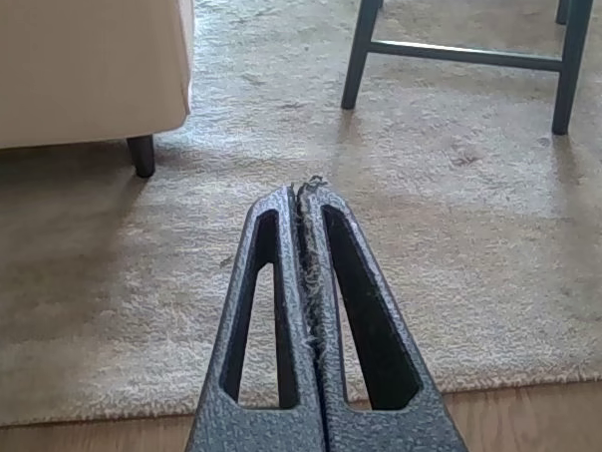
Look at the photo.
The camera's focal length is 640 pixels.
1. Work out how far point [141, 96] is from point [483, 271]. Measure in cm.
55.7 centimetres.
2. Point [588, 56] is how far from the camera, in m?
1.306 metres.
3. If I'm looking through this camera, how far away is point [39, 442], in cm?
79.1 centimetres.
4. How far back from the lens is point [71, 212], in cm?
104.4 centimetres.
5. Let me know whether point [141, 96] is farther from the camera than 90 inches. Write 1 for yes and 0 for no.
0
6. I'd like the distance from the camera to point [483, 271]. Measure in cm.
96.2 centimetres.
